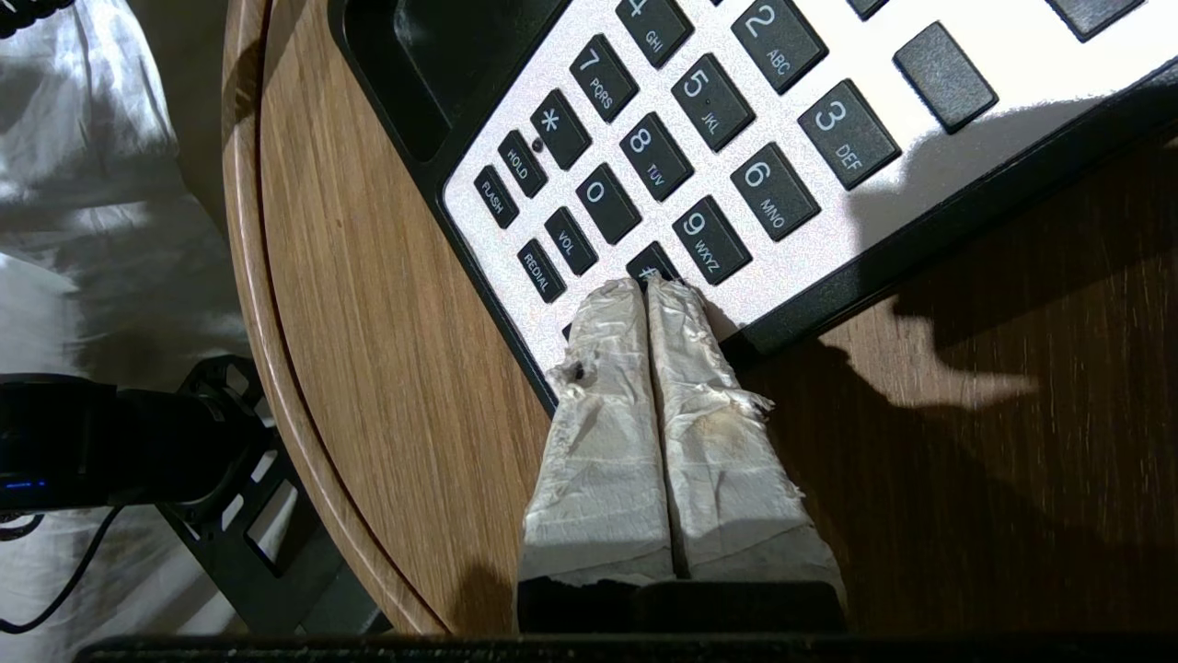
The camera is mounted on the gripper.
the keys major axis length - 15 mm.
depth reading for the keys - 107 mm.
